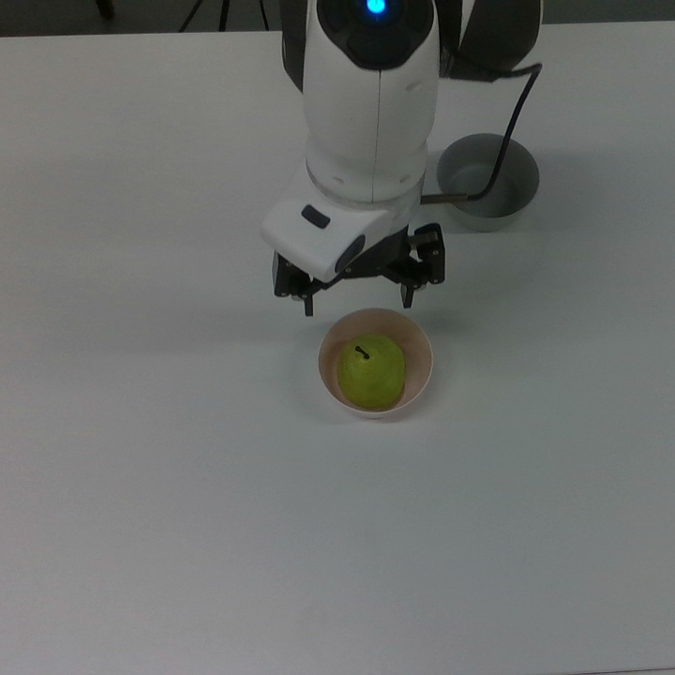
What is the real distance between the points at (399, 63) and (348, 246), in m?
0.144
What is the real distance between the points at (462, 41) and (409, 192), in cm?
10.7
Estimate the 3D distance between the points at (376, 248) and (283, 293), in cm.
12.2
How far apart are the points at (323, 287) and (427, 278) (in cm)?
9.5
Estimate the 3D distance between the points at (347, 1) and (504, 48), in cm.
13.7
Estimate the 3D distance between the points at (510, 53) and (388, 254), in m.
0.177
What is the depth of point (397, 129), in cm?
51.7
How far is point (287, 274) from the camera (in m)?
0.705
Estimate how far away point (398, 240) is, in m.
0.657
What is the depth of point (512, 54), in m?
0.581
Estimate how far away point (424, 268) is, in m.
0.753
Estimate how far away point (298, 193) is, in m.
0.592
